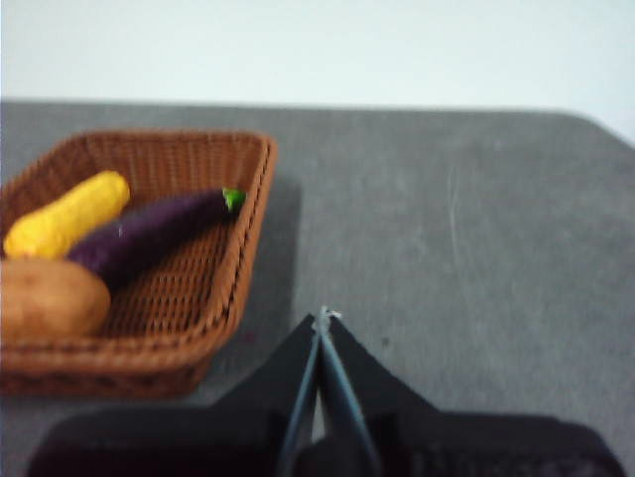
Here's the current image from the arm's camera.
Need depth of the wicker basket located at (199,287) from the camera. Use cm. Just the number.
31.7
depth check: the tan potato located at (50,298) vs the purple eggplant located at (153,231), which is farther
purple eggplant
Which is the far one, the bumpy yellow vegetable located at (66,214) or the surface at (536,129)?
surface at (536,129)
